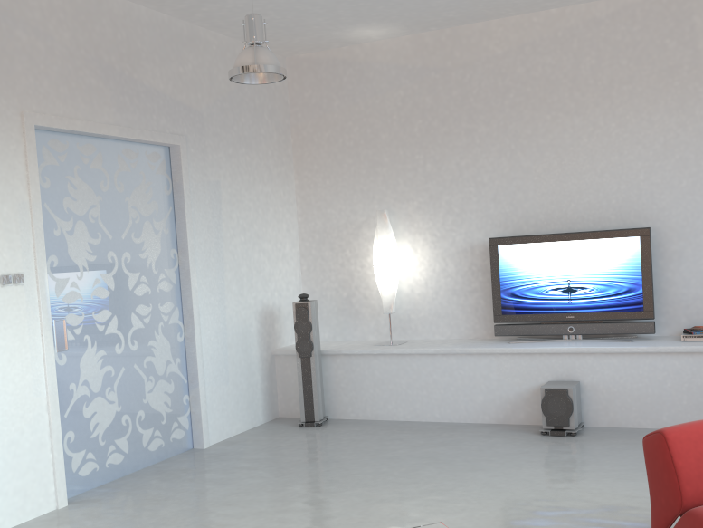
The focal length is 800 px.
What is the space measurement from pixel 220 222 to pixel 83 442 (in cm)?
223

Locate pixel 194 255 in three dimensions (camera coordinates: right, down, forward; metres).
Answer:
(-1.28, -0.06, 6.62)

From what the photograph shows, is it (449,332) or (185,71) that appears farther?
(449,332)

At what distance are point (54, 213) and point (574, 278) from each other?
13.4 feet

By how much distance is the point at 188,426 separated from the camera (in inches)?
260

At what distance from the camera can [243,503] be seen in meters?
5.05

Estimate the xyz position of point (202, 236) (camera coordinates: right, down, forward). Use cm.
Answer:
(-124, -22, 677)

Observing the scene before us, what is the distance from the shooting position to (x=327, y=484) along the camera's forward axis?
17.5ft

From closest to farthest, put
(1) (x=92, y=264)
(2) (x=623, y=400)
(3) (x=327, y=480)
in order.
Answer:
(3) (x=327, y=480), (1) (x=92, y=264), (2) (x=623, y=400)

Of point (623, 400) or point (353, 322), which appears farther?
point (353, 322)

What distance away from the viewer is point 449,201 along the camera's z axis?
7.42 meters

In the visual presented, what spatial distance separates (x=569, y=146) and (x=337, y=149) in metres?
2.27

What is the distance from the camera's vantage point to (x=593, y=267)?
6614 millimetres

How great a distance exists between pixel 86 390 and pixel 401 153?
3588 millimetres

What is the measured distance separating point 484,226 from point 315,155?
6.20ft

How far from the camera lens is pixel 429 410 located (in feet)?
22.8

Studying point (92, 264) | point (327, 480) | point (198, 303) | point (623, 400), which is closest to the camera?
point (327, 480)

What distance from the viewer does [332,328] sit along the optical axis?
8.03 metres

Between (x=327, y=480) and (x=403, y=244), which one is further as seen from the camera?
(x=403, y=244)

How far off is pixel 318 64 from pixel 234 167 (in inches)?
59.0

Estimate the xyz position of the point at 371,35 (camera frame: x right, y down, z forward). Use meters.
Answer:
(0.19, -2.10, 7.48)

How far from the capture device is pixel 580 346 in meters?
6.35

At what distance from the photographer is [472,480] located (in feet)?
16.9
